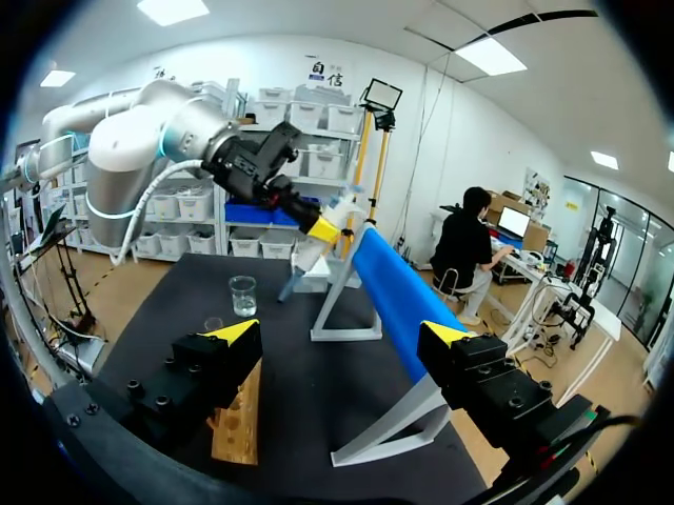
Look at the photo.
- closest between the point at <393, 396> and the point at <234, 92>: The point at <393, 396>
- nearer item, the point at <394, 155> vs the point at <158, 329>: The point at <158, 329>
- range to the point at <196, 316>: 17.4 inches
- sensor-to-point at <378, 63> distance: 74.4 inches
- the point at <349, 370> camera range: 15.4 inches
